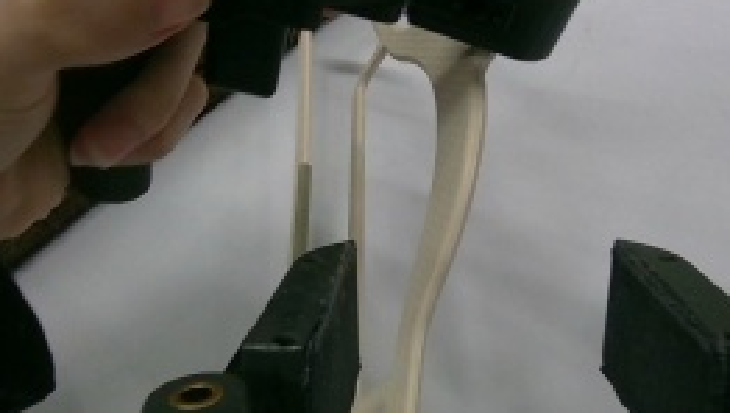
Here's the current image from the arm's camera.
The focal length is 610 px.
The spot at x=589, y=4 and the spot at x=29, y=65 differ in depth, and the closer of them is the spot at x=29, y=65.
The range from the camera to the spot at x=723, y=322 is 6.9 cm.
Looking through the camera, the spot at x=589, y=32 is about 32.4 cm away.
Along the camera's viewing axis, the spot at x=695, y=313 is 7.2 cm out.
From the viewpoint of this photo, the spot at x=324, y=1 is 12.8 cm away.
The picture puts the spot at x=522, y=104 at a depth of 29.9 cm.
